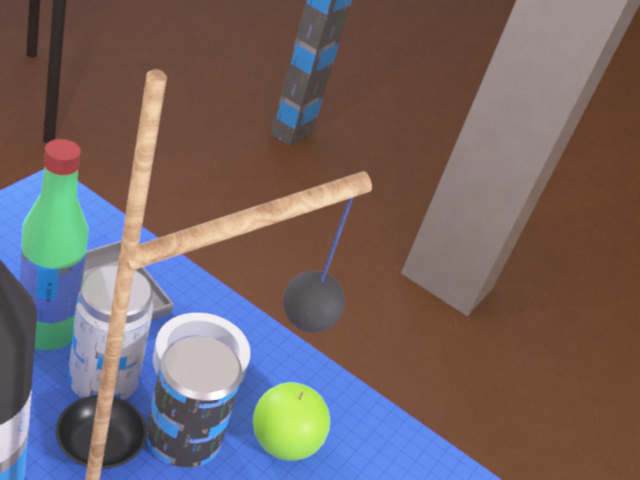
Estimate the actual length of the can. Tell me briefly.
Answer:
5.0 in or so.
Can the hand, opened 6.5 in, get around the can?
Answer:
Yep.
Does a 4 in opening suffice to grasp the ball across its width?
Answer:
Yep.
